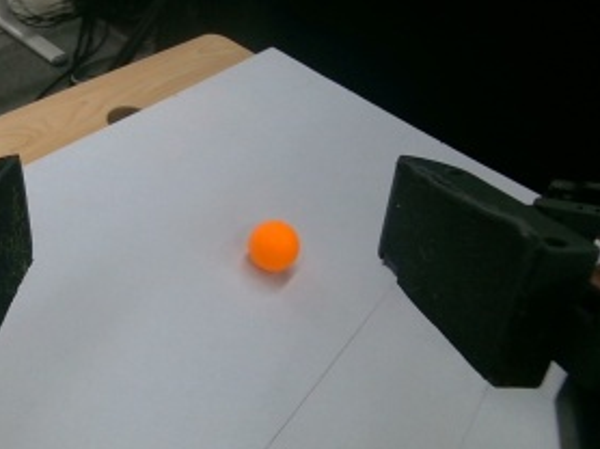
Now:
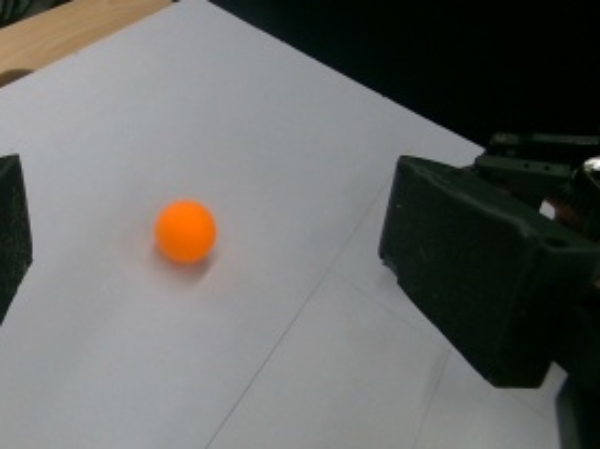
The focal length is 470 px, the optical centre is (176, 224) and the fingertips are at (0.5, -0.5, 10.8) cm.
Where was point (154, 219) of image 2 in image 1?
[247, 234]
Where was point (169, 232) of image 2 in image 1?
[260, 245]
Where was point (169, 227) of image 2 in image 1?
[260, 241]
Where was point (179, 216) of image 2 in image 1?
[270, 233]
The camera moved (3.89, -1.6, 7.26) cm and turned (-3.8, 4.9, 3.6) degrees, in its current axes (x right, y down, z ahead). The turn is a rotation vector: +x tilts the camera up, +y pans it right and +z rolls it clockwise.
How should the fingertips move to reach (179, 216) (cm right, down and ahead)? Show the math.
In image 1: (270, 233)
Lens distortion: small
Without the rotation = (270, 233) rotated by (3.8, -4.9, -3.6) degrees = (228, 197)
Shift in x = 228 - 179 = 49 px
Pixels from centre = 228 - 176 = 52 px
Depth = (focal length * move right - pixels from centre * move ahead) / shift = (470 * 3.89 - 52 * 7.26) / 49 = (1828.3 - 377.52) / 49 = 1450.78 / 49 = 29.6 cm
Right of the camera = (x - centre x) * depth / focal length = (179 - 176) * 29.6 / 470 = 0.2 cm
Down from the camera = (y - centre y) * depth / focal length = (216 - 224) * 29.6 / 470 = -0.5 cm
From the fingertips = (right, down, depth) - fingertips = (0.2, -0.5, 29.6) - (0.5, -0.5, 10.8) = (-0.3, 0.0, 18.8) cm
Is that point where the fingertips would close? no
